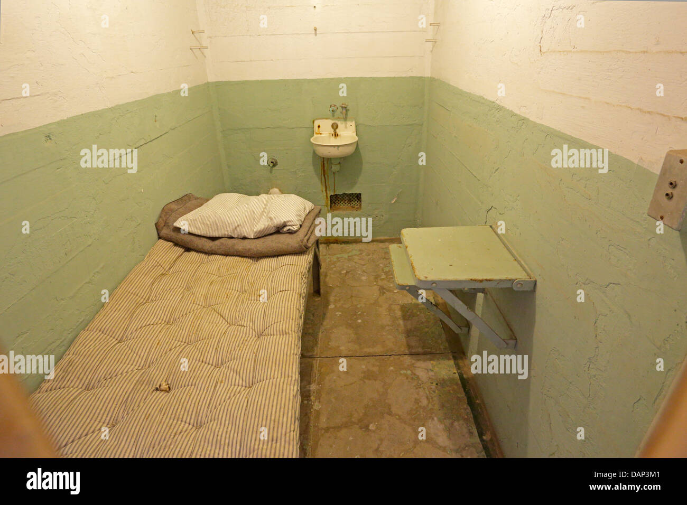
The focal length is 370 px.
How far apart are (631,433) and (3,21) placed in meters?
2.41

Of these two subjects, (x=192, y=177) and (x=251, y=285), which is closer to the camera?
(x=251, y=285)

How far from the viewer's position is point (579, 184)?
116 centimetres

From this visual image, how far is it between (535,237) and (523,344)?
470mm

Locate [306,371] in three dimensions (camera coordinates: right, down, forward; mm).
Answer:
(-234, 756, 2365)

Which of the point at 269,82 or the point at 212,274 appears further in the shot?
the point at 269,82

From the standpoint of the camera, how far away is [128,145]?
2111mm

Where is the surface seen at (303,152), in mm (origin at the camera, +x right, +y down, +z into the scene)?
(-397, -979, 3646)

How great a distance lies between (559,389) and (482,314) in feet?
2.61

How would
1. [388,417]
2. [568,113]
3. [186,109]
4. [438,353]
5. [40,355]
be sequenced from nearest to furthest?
[568,113], [40,355], [388,417], [438,353], [186,109]

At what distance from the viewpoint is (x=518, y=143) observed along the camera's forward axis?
1591 mm

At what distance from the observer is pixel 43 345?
1.47 metres

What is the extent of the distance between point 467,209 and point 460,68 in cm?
95

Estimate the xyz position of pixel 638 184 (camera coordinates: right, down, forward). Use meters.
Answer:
(0.73, -0.17, 0.92)

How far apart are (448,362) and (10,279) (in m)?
2.24

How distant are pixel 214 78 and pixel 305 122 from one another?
2.95 ft

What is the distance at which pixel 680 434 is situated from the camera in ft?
1.55

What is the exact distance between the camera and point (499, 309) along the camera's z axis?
72.8 inches

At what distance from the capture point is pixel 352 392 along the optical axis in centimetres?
220

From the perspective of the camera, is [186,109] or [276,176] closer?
[186,109]

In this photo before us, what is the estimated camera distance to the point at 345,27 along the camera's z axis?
3.21 metres

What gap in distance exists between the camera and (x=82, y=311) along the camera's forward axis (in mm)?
1697

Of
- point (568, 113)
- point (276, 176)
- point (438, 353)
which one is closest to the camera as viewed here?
point (568, 113)
